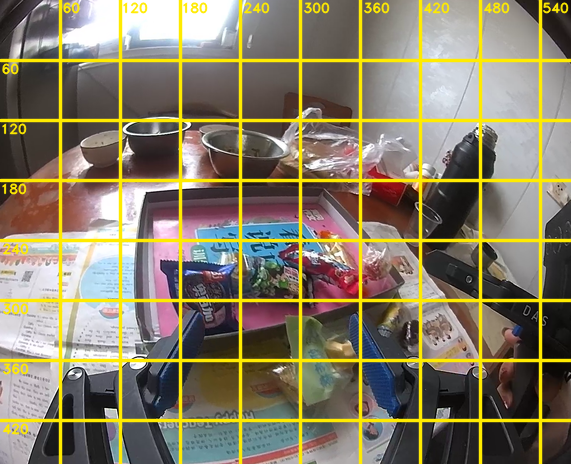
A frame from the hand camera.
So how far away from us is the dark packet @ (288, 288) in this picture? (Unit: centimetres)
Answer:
24.0
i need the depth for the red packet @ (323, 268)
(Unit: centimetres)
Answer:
26.1
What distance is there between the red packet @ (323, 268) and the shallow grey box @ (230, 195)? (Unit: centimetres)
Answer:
18.7
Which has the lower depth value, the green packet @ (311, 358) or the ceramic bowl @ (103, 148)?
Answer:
green packet
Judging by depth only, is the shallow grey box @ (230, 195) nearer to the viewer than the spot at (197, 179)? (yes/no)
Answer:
Yes
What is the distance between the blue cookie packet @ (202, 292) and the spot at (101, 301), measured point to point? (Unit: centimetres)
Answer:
12.6
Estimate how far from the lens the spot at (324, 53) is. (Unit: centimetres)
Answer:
117.5
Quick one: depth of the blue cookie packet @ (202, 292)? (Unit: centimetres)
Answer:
19.2
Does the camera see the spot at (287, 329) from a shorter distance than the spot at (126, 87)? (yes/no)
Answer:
Yes
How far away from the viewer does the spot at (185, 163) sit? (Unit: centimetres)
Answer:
47.9
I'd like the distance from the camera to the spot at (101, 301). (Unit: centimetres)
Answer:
19.1
